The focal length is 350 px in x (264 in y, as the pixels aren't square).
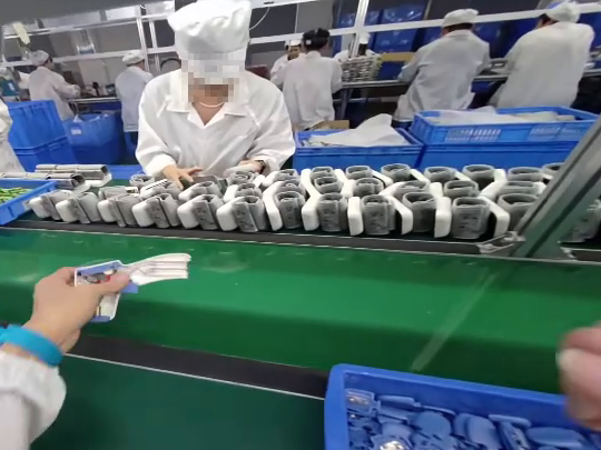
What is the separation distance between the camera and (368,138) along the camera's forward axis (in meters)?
1.96

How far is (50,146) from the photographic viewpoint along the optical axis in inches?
78.96

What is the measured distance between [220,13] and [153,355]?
86.7 cm

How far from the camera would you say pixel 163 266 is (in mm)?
397

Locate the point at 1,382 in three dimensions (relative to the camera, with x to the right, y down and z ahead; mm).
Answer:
(-201, 145, 177)

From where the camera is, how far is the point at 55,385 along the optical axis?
8.67 inches

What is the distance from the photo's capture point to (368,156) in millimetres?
1839

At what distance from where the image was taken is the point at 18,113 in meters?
1.75

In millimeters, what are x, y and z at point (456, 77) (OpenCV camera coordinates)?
(1023, -1384, 3164)

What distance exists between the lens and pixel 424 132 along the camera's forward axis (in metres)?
1.96

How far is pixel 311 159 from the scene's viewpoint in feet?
6.08

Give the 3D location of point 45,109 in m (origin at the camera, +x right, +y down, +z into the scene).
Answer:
(-1.658, -1.042, 2.019)

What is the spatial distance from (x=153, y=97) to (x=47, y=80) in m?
3.15

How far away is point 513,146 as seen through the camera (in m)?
1.95
